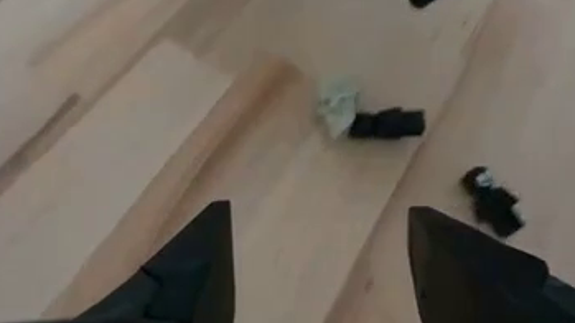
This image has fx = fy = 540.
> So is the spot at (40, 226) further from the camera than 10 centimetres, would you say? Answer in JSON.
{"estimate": true}
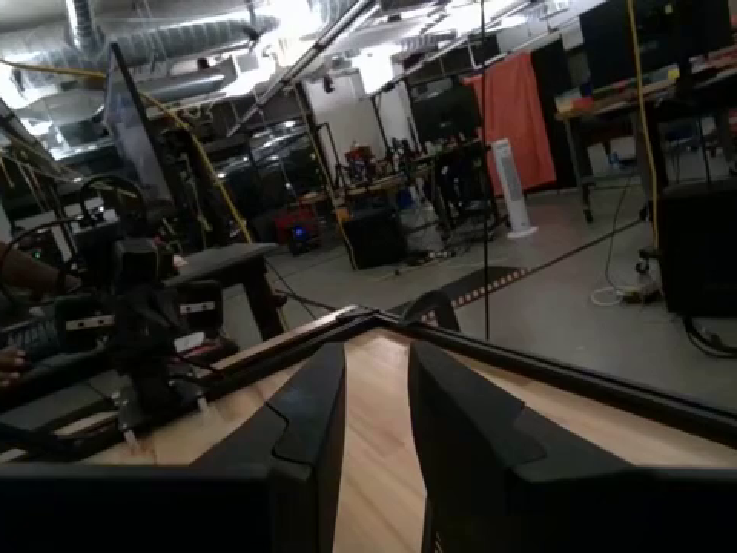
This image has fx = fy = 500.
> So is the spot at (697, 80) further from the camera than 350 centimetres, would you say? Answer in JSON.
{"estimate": false}
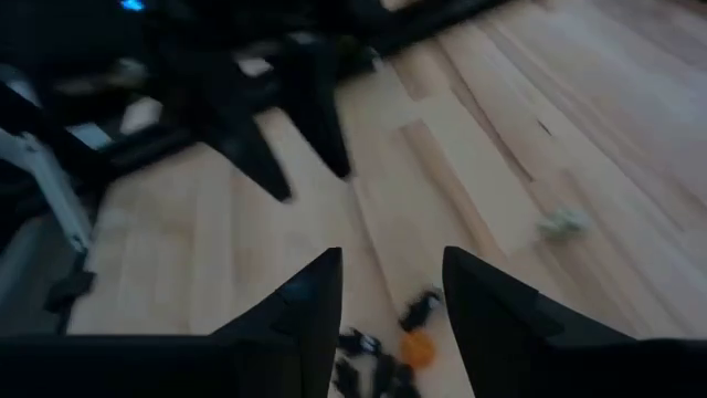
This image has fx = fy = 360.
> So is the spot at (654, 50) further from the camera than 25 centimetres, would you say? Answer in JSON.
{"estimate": true}
